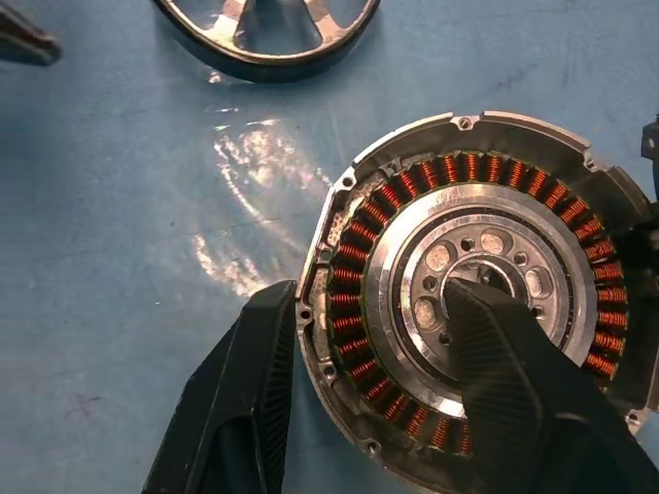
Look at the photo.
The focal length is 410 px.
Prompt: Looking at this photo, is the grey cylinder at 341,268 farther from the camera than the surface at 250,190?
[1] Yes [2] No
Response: 2

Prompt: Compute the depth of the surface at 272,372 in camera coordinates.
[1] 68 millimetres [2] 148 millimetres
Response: 1

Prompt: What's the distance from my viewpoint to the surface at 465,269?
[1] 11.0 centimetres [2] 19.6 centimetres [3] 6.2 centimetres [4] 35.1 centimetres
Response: 1

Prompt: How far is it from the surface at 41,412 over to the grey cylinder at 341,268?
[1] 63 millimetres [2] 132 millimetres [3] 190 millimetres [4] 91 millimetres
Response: 4

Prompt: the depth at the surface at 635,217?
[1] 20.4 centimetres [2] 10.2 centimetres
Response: 2

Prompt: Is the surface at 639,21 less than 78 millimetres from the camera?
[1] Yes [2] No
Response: 2

